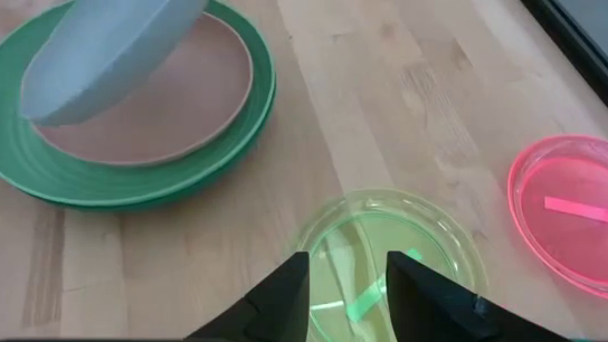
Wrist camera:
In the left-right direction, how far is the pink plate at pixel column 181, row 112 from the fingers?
It comes to 12.3cm left.

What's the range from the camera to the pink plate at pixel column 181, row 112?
31.2cm or so.

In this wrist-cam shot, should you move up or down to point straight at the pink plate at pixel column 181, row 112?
The answer is up.

